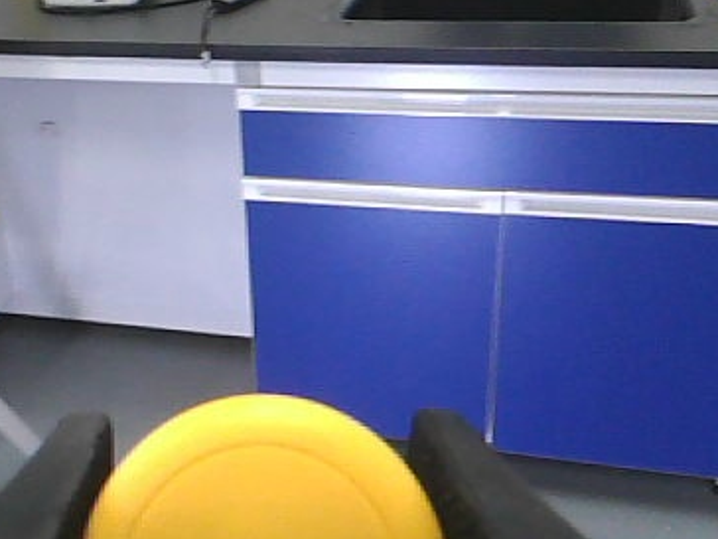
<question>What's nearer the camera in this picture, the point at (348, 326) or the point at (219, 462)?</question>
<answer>the point at (219, 462)</answer>
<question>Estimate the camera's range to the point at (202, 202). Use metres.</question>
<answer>1.94m</answer>
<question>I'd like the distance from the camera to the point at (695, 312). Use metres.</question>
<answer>1.49m</answer>
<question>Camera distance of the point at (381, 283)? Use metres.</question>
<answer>1.56m</answer>
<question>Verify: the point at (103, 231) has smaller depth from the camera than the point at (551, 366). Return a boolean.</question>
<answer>false</answer>
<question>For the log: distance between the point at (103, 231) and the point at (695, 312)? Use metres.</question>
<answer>1.16m</answer>
